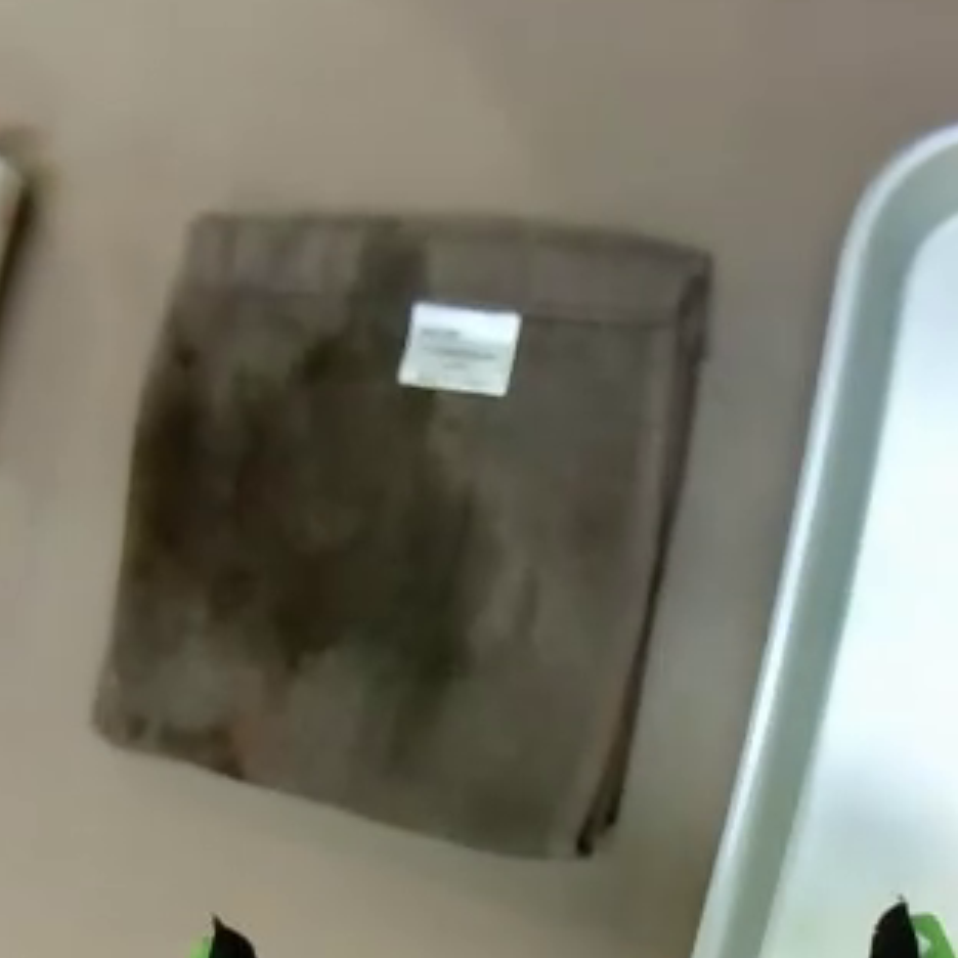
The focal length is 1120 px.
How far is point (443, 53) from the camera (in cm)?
31.5
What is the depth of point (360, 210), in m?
0.32
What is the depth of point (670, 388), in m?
0.29
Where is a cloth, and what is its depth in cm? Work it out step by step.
Location: (403, 563)
Endpoints: (339, 810), (457, 217)
Span in pixels = √((457 - 339)² + (810 - 217)²) = 605 px
Physical span ≈ 17.2 cm
Depth = focal length · physical span / span in pixels = 1120 · 17.2 / 605 = 31.8 cm
